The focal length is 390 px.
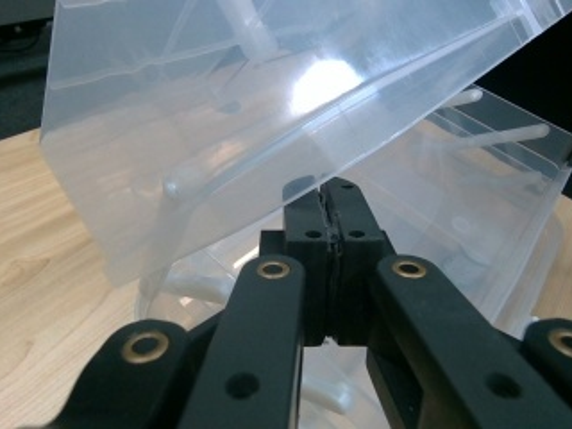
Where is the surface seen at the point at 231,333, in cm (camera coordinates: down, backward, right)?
(1.8, -6.0, -0.8)

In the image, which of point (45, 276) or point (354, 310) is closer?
point (354, 310)

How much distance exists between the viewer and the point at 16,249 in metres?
0.343

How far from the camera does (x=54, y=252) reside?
347 mm

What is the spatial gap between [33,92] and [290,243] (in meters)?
1.861

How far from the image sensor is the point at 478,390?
0.158 ft

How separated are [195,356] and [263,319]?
13 millimetres

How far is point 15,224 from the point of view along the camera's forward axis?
14.18 inches

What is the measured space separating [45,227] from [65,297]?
83 mm

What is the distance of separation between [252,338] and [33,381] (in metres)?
0.294

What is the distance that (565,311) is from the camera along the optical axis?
39.6 cm

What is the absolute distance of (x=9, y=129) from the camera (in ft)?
4.592

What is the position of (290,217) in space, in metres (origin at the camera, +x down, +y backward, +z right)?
(0.001, -0.094, 0.001)

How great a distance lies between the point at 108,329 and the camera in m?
0.307

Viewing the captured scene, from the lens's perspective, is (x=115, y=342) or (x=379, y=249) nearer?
(x=115, y=342)

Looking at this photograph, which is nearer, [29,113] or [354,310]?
[354,310]

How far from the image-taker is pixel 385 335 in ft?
0.242
